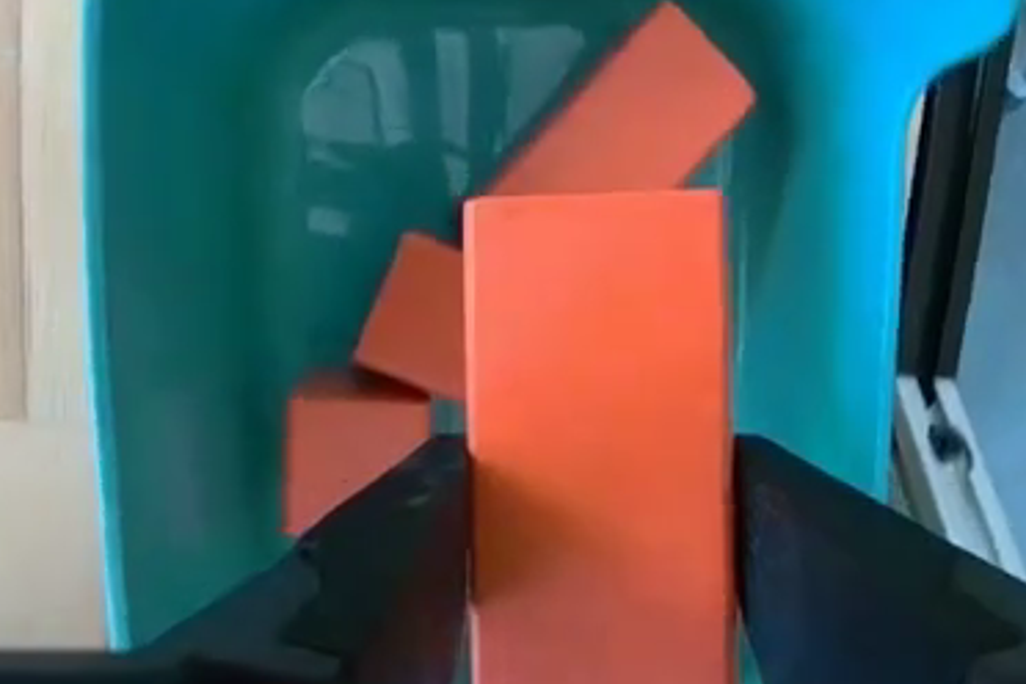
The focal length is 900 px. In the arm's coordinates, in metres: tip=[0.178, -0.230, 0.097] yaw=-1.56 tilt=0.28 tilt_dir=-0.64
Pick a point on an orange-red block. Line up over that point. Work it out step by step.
Orange-red block: pixel (663, 100)
Spot straight below the gripper: (613, 481)
Gap right in the image ≈ 0.032 m
Gap up in the image ≈ 0.056 m
Image right, in the arm's axes = (cos(yaw), sin(yaw)) = (cos(-1.56), sin(-1.56)) = (0.011, -1.000)
Image up, in the arm's axes = (-sin(yaw), cos(yaw)) = (1.000, 0.011)
Move = gap right · image right + gap up · image up = 0.032 · (0.011, -1.000) + 0.056 · (1.000, 0.011) = (0.056, -0.031) m
Goal = tip + move = (0.178, -0.230) + (0.056, -0.031) = (0.234, -0.261) m
Length of the move = √(0.056² + (-0.031)²) = 0.064 m
Lined up to begin with (within 0.02 m)? 0.064 ≥ 0.02, so no
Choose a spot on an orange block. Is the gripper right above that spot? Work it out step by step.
Orange block: pixel (594, 271)
Spot straight below the gripper: (613, 481)
Gap right in the image ≈ -0.005 m
Gap up in the image ≈ 0.027 m
Image right, in the arm's axes = (cos(yaw), sin(yaw)) = (cos(-1.56), sin(-1.56)) = (0.011, -1.000)
Image up, in the arm's axes = (-sin(yaw), cos(yaw)) = (1.000, 0.011)
Move = gap right · image right + gap up · image up = -0.005 · (0.011, -1.000) + 0.027 · (1.000, 0.011) = (0.027, 0.005) m
Goal = tip + move = (0.178, -0.230) + (0.027, 0.005) = (0.205, -0.225) m
Length of the move = √(0.027² + 0.005²) = 0.027 m
Lined up (within 0.02 m)? 0.027 ≥ 0.02, so no
